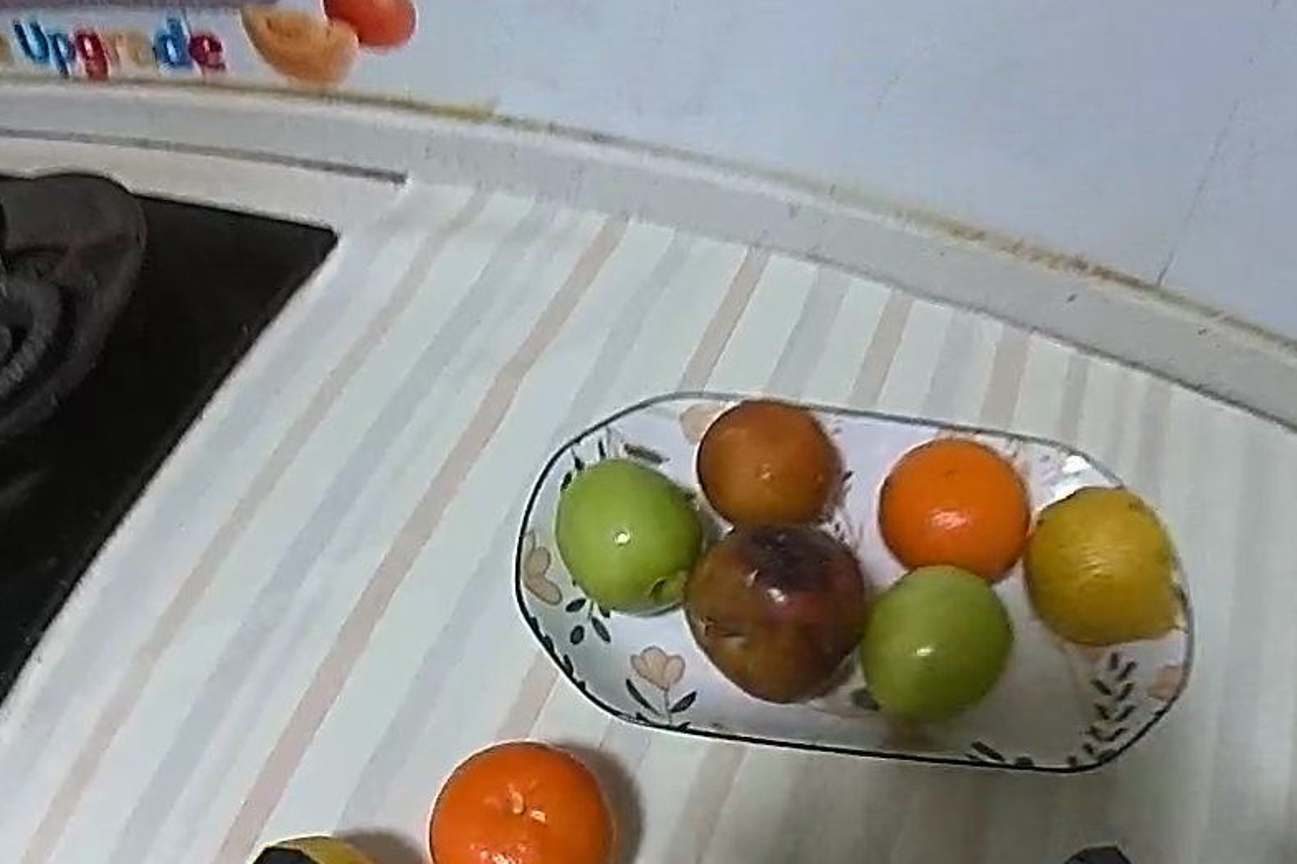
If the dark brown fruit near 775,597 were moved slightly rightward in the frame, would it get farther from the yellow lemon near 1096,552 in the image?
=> No.
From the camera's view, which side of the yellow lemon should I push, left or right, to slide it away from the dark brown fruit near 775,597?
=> Left.
